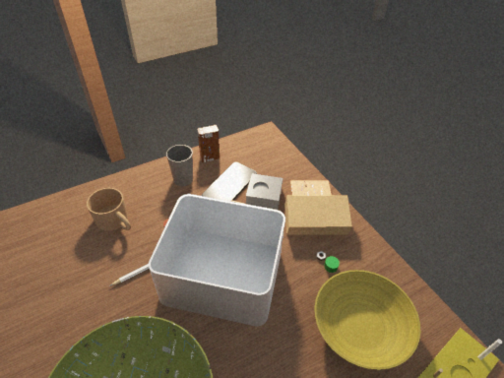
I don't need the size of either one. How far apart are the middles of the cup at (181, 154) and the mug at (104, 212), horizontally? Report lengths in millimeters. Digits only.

189

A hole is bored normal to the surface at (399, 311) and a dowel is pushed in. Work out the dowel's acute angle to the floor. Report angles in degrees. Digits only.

43

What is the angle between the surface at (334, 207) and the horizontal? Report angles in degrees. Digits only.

15

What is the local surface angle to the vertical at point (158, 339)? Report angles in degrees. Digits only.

37

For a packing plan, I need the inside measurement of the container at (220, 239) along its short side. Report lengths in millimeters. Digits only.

174

